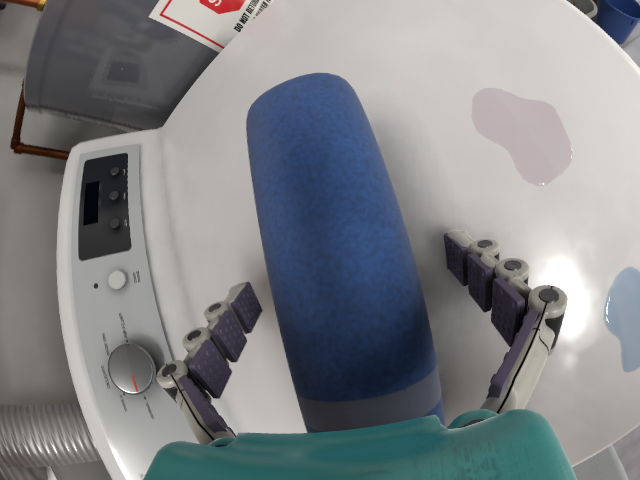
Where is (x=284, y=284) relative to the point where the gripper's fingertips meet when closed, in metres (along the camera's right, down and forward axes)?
(-0.033, 0.000, -0.028)

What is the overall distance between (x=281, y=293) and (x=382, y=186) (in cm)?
7.0

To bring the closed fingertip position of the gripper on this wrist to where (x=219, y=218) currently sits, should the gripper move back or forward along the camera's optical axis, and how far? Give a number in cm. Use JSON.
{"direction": "forward", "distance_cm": 12.5}

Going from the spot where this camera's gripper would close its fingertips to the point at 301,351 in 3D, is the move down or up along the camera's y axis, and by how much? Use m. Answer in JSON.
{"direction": "down", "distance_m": 0.031}

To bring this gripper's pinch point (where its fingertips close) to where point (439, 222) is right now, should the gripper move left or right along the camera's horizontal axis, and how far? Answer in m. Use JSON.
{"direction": "right", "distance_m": 0.063}

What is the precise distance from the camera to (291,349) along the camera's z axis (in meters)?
0.118

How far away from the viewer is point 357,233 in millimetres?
110

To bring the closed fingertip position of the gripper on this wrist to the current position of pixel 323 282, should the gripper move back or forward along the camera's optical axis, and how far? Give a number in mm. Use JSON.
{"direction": "back", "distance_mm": 38}

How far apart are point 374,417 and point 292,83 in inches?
6.96

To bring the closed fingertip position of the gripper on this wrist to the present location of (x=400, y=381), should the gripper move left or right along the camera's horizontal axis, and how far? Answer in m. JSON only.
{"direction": "right", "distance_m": 0.019}

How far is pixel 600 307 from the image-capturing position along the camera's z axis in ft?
0.306

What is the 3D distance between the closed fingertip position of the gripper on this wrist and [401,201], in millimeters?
67

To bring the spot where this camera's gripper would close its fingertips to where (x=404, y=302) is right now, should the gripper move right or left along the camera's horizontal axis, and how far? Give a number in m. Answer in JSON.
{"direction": "right", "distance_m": 0.021}

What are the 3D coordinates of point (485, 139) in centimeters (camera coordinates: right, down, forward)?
(11.2, -6.8, 14.3)

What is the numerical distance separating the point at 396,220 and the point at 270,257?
0.211 feet

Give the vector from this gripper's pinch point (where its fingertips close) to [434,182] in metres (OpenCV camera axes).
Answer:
(0.061, -0.059, 0.014)

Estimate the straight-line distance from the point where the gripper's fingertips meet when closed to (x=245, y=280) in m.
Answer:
0.134

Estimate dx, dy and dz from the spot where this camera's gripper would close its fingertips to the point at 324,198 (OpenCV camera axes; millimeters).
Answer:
(-14, -39, -33)

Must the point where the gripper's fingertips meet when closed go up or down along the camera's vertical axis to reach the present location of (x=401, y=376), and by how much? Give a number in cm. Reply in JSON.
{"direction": "down", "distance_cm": 3.8}

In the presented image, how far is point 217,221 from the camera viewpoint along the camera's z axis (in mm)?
274
